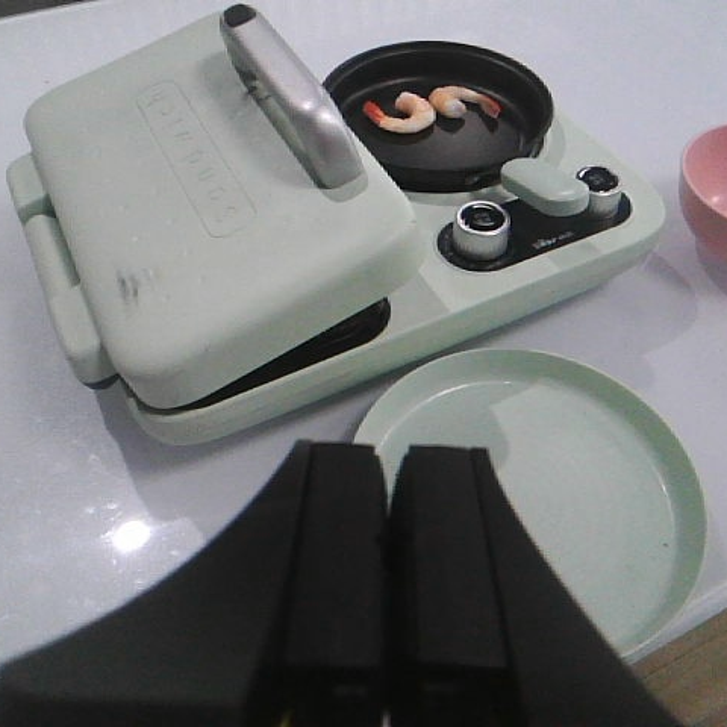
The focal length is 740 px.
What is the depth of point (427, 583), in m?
0.08
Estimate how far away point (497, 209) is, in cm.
44.0
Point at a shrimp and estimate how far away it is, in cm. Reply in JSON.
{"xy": [447, 99], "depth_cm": 54.5}
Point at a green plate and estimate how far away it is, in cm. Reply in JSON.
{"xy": [599, 480], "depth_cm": 40.5}
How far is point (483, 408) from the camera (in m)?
0.44
